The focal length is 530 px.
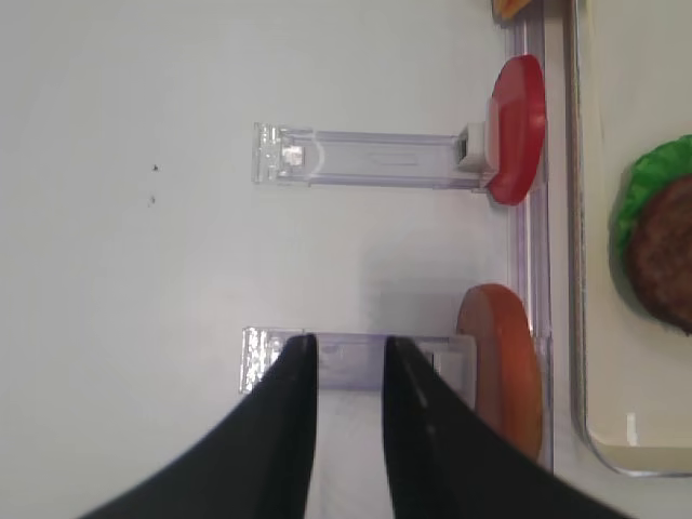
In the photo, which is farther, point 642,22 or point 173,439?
point 642,22

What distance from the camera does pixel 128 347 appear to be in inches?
12.58

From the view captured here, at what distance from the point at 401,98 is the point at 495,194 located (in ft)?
0.299

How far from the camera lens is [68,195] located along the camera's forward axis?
333mm

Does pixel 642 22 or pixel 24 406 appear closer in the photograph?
pixel 24 406

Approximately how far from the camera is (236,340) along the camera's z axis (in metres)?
0.322

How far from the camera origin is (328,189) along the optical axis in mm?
338

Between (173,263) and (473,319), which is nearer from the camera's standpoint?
(473,319)

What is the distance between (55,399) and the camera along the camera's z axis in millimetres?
314

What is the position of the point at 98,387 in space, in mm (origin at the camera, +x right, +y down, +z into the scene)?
(-147, 90, 316)

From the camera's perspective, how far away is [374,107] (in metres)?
0.349

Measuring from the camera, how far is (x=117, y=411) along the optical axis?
31.4cm

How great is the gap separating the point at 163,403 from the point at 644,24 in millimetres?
398

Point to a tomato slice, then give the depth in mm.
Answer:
[518,129], 280 mm

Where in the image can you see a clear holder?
(357, 360)

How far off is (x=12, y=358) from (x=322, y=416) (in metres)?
0.187

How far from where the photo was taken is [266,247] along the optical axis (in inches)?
13.05

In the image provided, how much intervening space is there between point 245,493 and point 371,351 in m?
0.266

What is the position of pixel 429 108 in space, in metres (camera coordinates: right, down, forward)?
(0.054, -0.084, 0.350)
